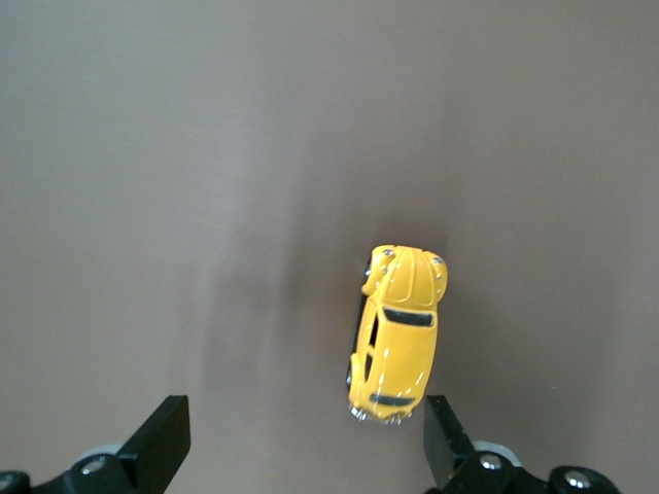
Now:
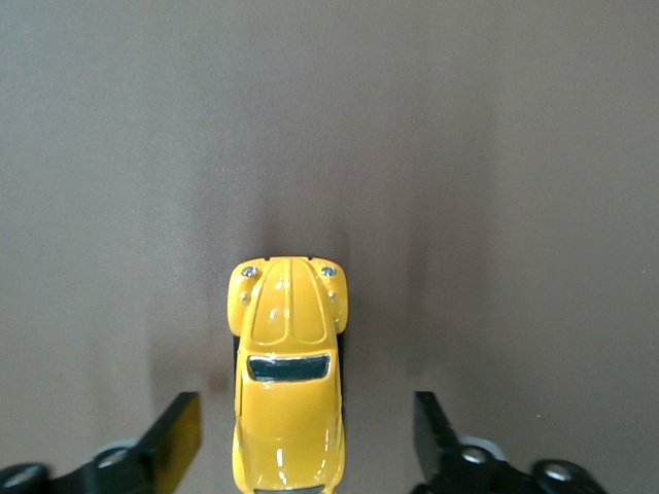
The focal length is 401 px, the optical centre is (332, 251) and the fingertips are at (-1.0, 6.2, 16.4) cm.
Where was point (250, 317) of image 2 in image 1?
[386, 282]
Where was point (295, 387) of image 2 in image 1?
[411, 330]
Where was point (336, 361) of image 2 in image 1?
[436, 319]
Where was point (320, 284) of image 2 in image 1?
[432, 268]
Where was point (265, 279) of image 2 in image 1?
[398, 259]
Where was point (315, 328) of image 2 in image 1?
[426, 296]
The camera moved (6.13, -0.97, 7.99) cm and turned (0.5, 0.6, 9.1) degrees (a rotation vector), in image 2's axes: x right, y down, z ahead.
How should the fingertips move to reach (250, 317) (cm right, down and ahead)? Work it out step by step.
Match in image 1: (386, 282)
Lens distortion: small
Corrected for the turn = (386, 282) rotated by (-0.5, -0.6, -9.1) degrees = (386, 277)
Disparity in x = 386 − 250 = 136 px
Pixels from centre = 386 − 332 = 54 px
Depth = (focal length × move right − pixels from centre × move ahead) / disparity = (401 × 6.13 − 54 × 7.99) / 136 = (2458.13 − 431.46) / 136 = 2026.67 / 136 = 14.9 cm
Right of the camera = (x − centre x) × depth / focal length = (250 − 332) × 14.9 / 401 = -3.0 cm
Down from the camera = (y − centre y) × depth / focal length = (317 − 251) × 14.9 / 401 = 2.5 cm
Offset = (right, down, depth) − fingertips = (-3.0, 2.5, 14.9) − (-1.0, 6.2, 16.4) = (-2.0, -3.7, -1.5) cm
Between the fingers? no
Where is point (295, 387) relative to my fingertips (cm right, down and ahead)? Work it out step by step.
Match in image 1: (411, 330)
Lens distortion: small
Corrected for the turn = (411, 330) rotated by (-0.5, -0.6, -9.1) degrees = (419, 320)
Disparity in x = 419 − 295 = 124 px
Pixels from centre = 419 − 332 = 87 px
Depth = (focal length × move right − pixels from centre × move ahead) / disparity = (401 × 6.13 − 87 × 7.99) / 124 = (2458.13 − 695.13) / 124 = 1763 / 124 = 14.2 cm
Right of the camera = (x − centre x) × depth / focal length = (295 − 332) × 14.2 / 401 = -1.3 cm
Down from the camera = (y − centre y) × depth / focal length = (387 − 251) × 14.2 / 401 = 4.8 cm
Offset = (right, down, depth) − fingertips = (-1.3, 4.8, 14.2) − (-1.0, 6.2, 16.4) = (-0.3, -1.4, -2.2) cm
Between the fingers? maybe
